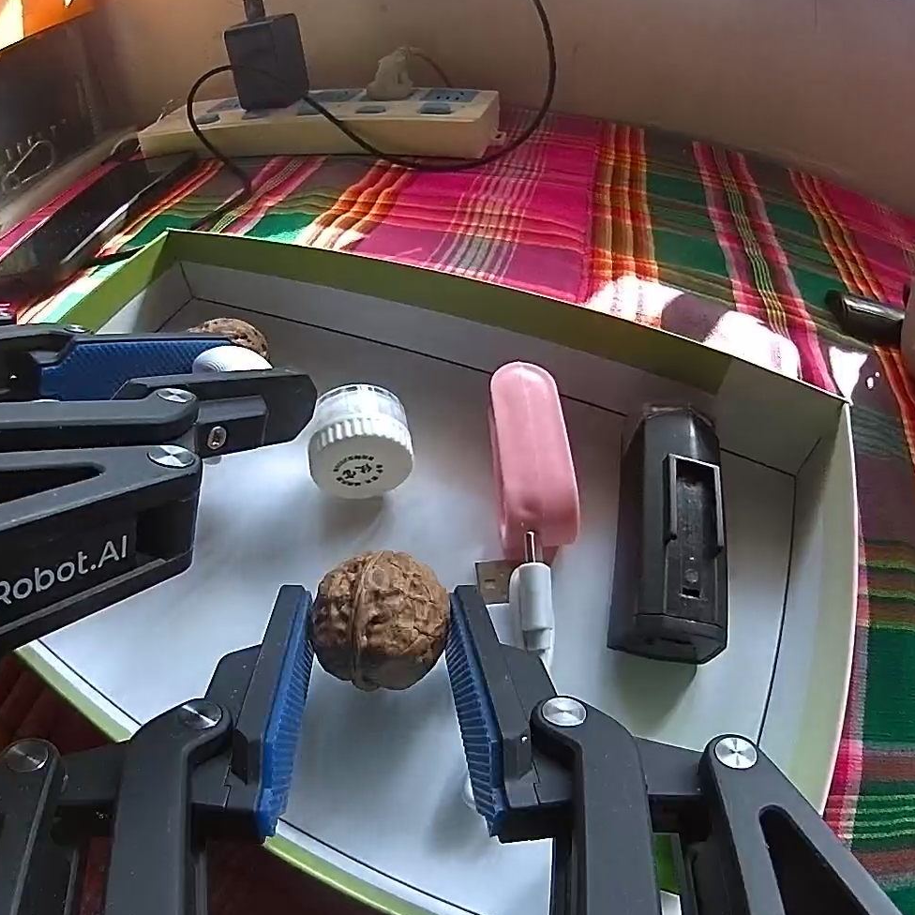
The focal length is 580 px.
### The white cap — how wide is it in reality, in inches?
Close to 1.0 inches.

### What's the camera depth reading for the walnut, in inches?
4.1 inches or so.

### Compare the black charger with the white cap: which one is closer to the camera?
It's the black charger.

